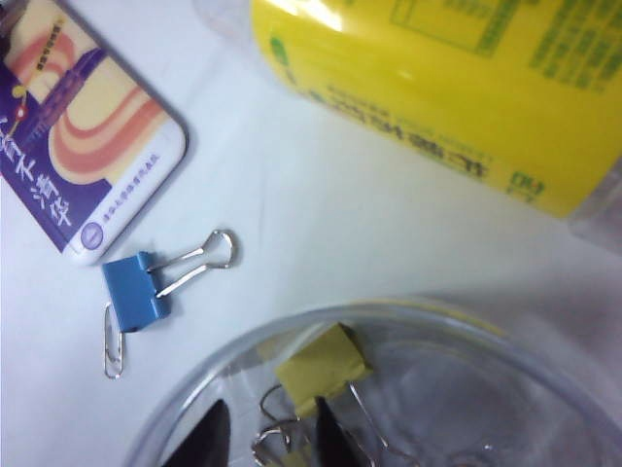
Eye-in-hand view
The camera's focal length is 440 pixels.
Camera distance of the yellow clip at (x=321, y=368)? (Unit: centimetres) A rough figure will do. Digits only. 13
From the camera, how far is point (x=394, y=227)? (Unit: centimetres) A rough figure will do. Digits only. 14
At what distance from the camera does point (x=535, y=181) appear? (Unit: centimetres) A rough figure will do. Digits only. 9
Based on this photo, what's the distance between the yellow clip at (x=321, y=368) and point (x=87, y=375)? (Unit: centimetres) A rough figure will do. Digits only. 10
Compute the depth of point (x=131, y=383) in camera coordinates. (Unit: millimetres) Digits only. 162
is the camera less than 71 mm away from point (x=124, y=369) no
